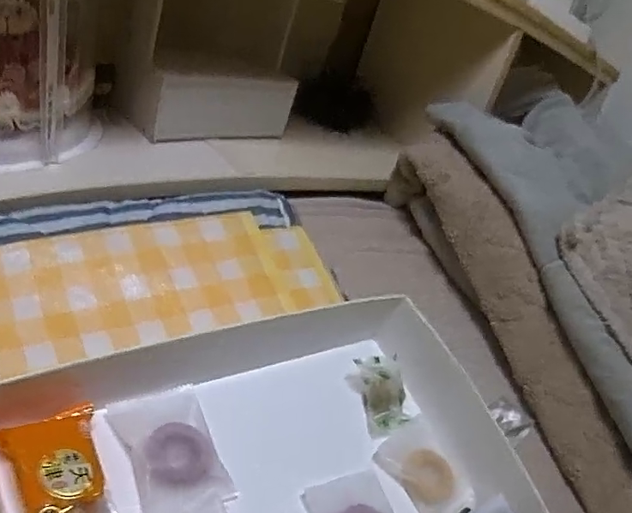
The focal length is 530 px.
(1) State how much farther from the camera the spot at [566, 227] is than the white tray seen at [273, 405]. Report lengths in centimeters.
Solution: about 17.0 centimeters
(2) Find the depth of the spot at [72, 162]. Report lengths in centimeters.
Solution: about 45.6 centimeters
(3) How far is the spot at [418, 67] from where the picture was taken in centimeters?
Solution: about 75.6 centimeters
